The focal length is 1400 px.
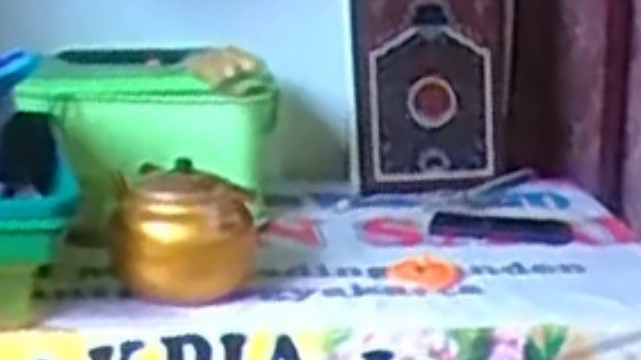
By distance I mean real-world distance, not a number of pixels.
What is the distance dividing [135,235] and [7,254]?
0.135m

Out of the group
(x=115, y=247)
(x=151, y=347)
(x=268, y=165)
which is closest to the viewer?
(x=151, y=347)

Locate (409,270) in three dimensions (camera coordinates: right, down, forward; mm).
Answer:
(93, 95, 1476)

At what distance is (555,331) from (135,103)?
500 millimetres

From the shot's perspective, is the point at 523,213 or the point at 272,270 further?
the point at 523,213

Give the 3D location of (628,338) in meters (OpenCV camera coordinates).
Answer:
(0.303, 0.156, 1.355)

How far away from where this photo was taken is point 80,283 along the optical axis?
4.786 feet

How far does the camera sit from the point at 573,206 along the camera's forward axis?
1751 millimetres

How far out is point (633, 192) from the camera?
6.666 ft

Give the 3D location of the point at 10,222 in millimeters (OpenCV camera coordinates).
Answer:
(-264, 37, 1238)

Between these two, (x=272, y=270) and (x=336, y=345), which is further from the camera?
(x=272, y=270)

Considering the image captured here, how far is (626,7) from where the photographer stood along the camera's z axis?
6.532ft

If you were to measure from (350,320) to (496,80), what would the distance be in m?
0.547

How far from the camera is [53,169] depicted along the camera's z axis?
1367 millimetres

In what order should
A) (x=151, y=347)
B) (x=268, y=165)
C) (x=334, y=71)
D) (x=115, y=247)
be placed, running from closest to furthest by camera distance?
(x=151, y=347)
(x=115, y=247)
(x=268, y=165)
(x=334, y=71)

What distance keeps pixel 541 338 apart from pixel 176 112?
0.461 m

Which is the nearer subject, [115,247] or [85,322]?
[85,322]

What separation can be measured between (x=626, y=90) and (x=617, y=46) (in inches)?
2.63

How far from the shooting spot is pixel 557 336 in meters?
1.345

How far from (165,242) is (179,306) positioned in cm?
6.2

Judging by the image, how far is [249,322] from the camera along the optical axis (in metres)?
1.331

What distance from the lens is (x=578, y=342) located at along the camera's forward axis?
135.4 cm

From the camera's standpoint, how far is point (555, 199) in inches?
69.85
